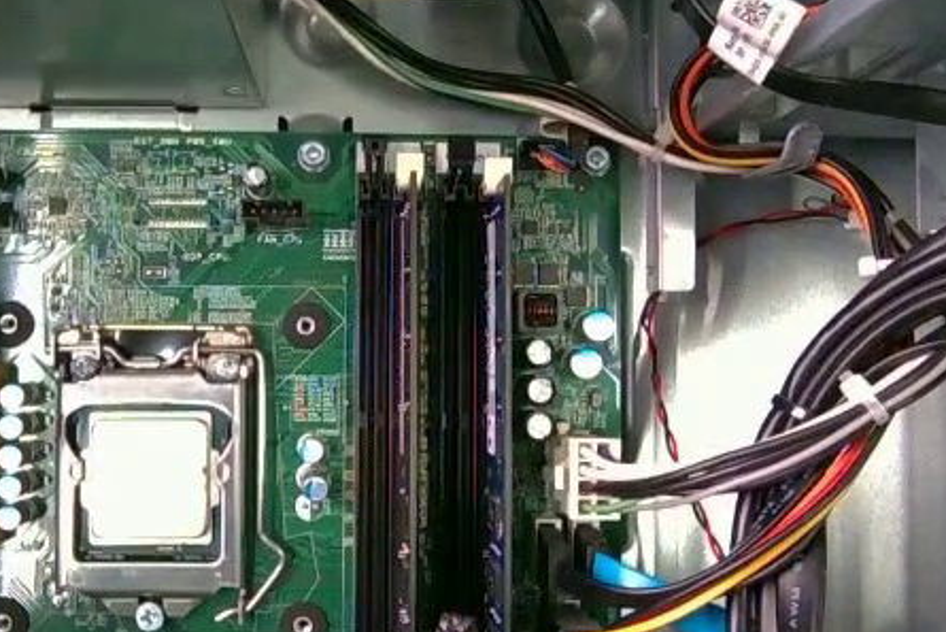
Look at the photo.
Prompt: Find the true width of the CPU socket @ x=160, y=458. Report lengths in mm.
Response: Close to 48 millimeters.

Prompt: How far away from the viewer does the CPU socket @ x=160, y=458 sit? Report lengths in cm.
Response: 21 centimeters.

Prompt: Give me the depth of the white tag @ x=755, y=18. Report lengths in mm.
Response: About 145 millimeters.

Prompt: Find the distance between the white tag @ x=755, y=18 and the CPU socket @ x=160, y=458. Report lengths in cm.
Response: About 16 centimeters, straight-line.

